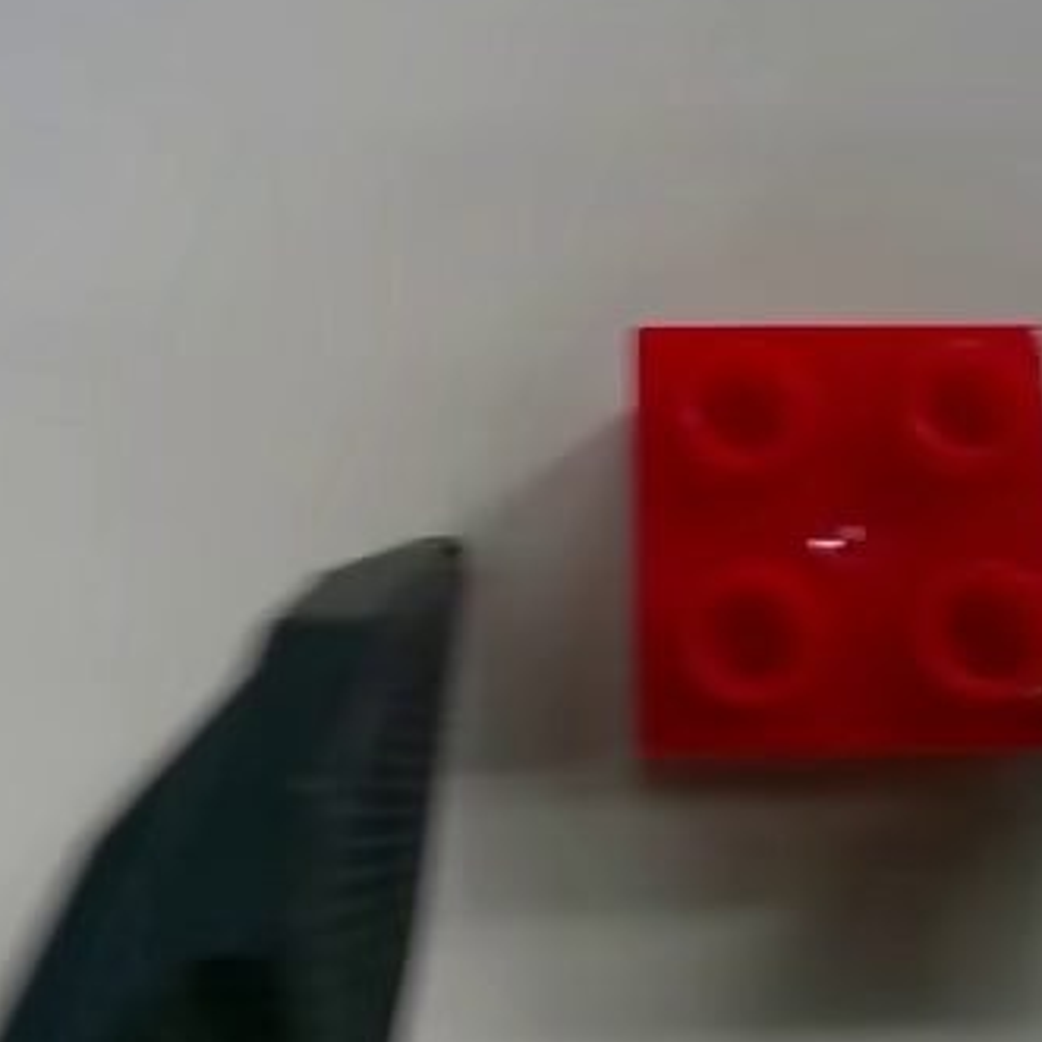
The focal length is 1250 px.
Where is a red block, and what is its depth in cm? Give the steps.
Pixel: (857, 577)
Opposite edges: (854, 329), (860, 757)
Size in the image = √((860 - 854)² + (757 - 329)²) = 428 px
Real size ≈ 3.2 cm
Distance = focal length × real size / size in the image = 1250 × 3.2 / 428 = 9.3 cm
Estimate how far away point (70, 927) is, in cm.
6.4
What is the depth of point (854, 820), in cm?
9.9
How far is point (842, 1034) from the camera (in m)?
0.091
